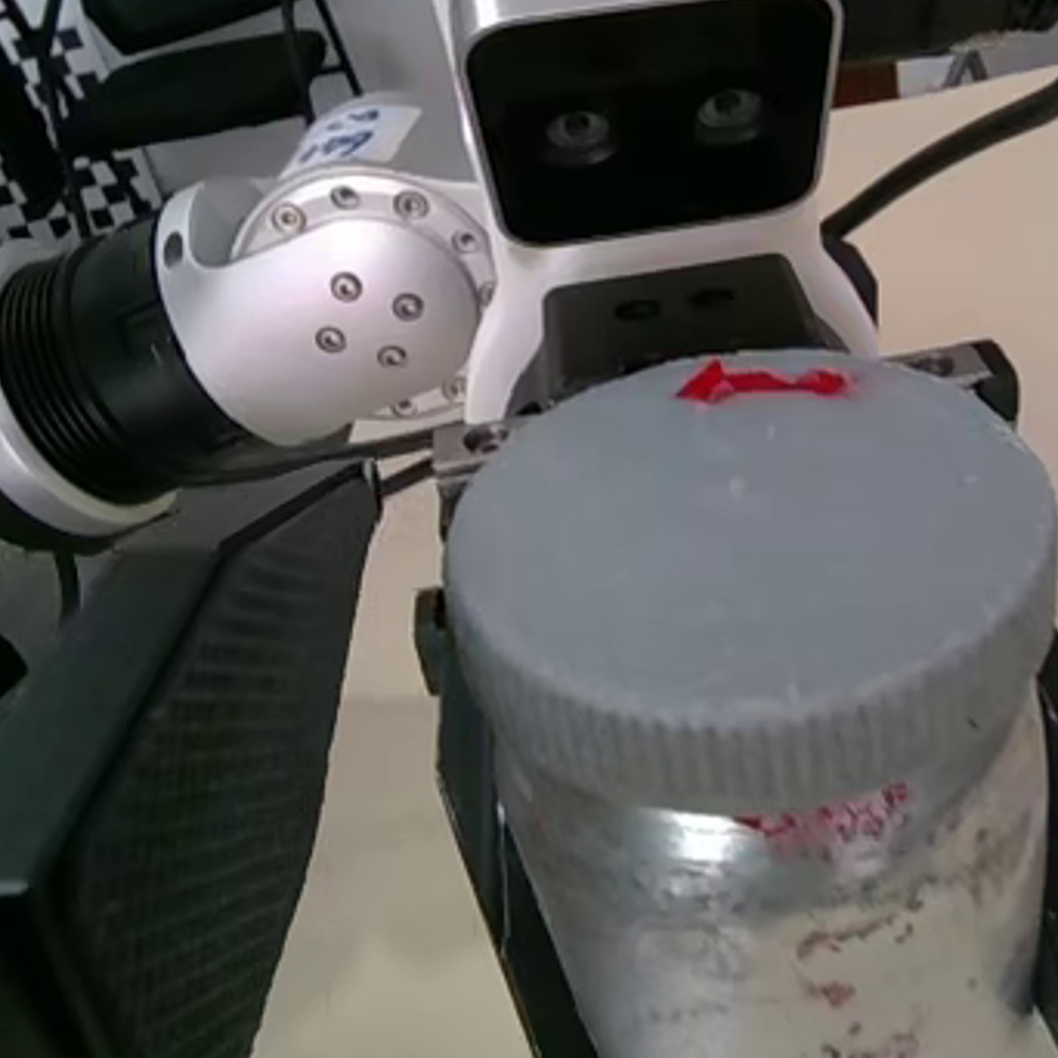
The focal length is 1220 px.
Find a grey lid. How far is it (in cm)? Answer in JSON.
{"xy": [759, 601], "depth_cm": 8.0}
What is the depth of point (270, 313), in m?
0.233
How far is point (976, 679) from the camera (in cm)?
7.7
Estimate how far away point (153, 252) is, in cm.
24.1
